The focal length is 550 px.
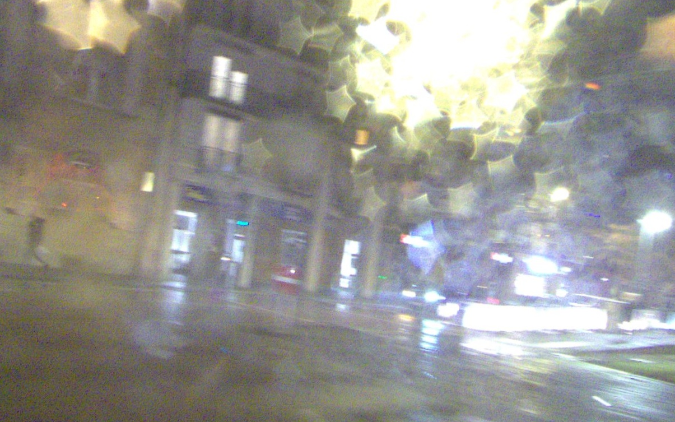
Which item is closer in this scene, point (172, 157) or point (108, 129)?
point (108, 129)

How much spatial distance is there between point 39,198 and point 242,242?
27.9 ft

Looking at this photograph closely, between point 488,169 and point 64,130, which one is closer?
point 64,130

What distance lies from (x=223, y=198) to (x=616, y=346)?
597 inches

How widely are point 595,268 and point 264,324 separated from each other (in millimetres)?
46765

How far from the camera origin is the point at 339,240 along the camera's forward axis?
105 ft

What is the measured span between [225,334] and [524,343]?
377 inches

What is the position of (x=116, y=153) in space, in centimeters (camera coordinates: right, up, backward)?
(-806, 202, -1975)

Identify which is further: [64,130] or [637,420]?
[64,130]

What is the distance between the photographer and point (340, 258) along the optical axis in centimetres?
3200

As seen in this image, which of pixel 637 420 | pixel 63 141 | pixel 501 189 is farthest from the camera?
pixel 501 189

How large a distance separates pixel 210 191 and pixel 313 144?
5795 mm

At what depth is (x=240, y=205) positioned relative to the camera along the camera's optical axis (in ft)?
77.7

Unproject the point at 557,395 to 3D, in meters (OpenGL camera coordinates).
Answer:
(3.29, -2.68, -8.45)

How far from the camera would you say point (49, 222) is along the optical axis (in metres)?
17.0

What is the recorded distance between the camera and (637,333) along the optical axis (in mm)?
22834

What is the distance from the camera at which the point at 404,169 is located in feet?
117

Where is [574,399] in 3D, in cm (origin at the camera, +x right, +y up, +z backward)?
(350, -270, -836)

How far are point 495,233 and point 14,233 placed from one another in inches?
1010

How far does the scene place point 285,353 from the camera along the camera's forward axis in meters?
10.6

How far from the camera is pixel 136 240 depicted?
66.3 ft

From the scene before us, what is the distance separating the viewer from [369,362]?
8828 millimetres

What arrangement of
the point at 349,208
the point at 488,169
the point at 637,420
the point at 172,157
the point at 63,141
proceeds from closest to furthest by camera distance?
the point at 637,420 → the point at 63,141 → the point at 172,157 → the point at 349,208 → the point at 488,169
